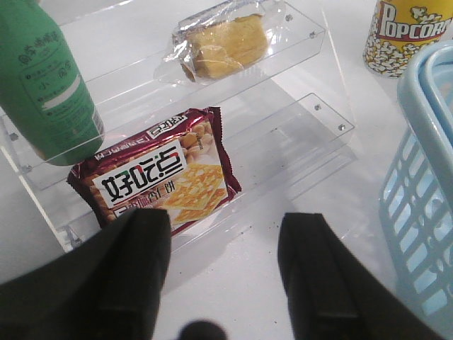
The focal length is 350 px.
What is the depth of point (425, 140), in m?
0.238
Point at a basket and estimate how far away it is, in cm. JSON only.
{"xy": [415, 214], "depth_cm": 30.4}
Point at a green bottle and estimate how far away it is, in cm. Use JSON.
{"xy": [46, 99], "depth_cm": 26.3}
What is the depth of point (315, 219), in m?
0.109
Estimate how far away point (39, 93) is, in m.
0.257
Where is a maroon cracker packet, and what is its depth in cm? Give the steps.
Pixel: (173, 168)
Edge pixels: (95, 213), (224, 150)
Apparent size = √((224 − 95)² + (213 − 150)²) = 144 px
Real size ≈ 13.6 cm
Distance from the camera = focal length × real size ÷ apparent size = 350 × 13.6 ÷ 144 = 33.1 cm
